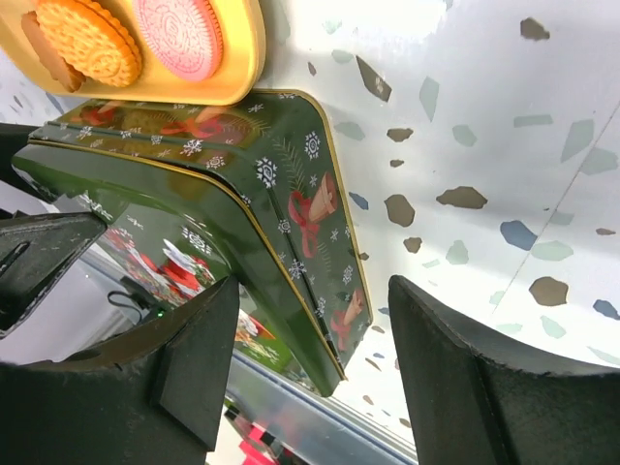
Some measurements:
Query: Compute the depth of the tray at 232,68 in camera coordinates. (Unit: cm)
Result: About 16.2cm
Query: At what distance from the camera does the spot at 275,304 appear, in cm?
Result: About 15.8cm
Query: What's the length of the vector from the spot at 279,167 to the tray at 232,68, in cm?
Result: About 5.5cm
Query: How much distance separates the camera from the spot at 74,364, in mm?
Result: About 62mm
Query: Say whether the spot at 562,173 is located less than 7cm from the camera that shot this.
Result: No
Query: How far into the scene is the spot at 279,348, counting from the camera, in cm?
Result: About 19.2cm
